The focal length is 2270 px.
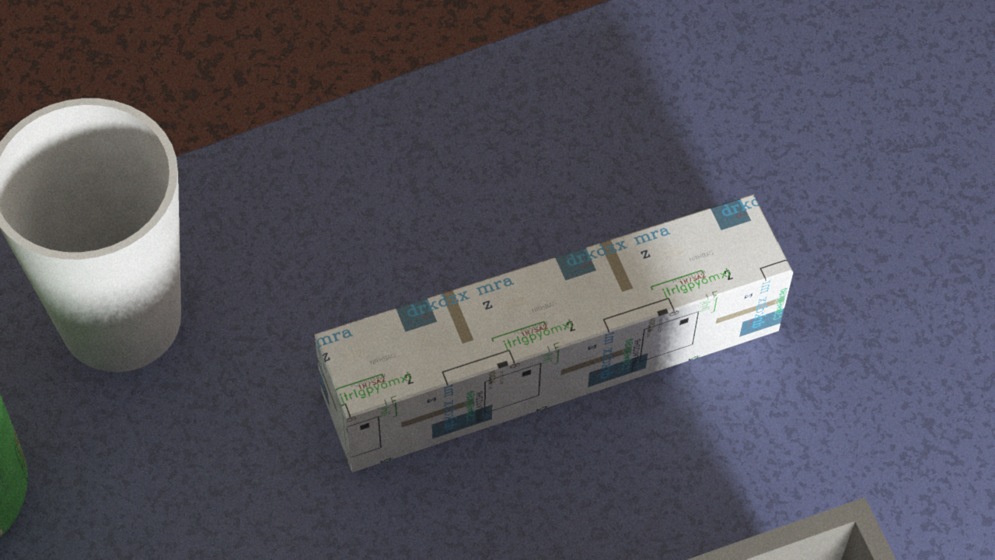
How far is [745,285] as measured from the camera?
2.834ft

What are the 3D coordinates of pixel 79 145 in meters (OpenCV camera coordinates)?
(-0.157, -0.051, 0.850)

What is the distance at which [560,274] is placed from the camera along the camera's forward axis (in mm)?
865

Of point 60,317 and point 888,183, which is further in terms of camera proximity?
point 888,183

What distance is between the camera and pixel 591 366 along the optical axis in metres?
0.873

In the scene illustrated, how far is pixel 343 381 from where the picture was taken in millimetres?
841

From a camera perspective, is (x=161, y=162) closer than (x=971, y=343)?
Yes

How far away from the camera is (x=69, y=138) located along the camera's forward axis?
2.774 ft

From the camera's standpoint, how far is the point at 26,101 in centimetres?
174.6

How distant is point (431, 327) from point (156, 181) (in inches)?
4.60

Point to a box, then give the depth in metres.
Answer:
[552,331], 0.853 metres

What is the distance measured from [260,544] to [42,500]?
0.283 feet

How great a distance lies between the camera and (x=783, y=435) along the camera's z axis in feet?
2.907

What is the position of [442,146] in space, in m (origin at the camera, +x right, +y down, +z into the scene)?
(-0.023, -0.056, 0.951)

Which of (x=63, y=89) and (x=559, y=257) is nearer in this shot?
(x=559, y=257)

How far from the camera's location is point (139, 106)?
174.5 cm

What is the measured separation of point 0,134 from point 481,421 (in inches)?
37.17

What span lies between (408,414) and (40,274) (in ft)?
0.477
